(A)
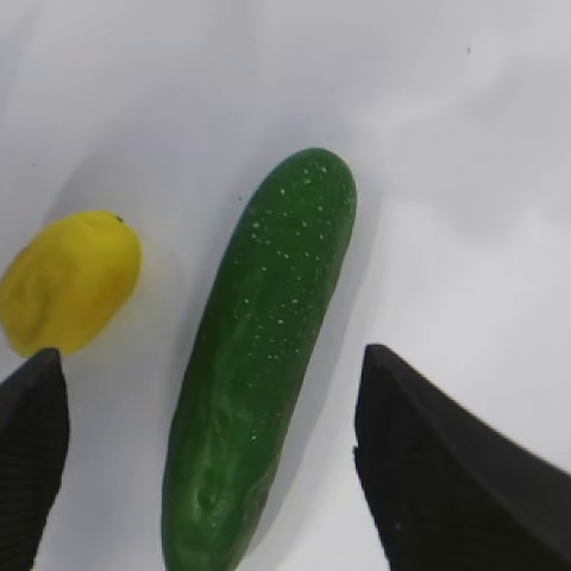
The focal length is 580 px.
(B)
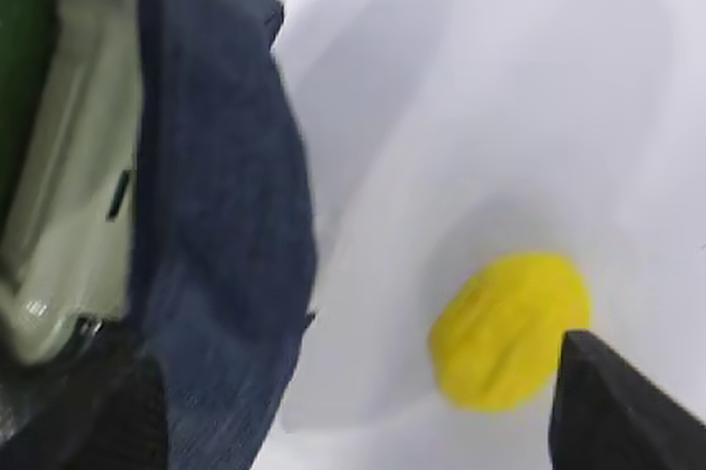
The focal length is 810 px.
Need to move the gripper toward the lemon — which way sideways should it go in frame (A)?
left
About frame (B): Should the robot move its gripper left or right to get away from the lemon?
left
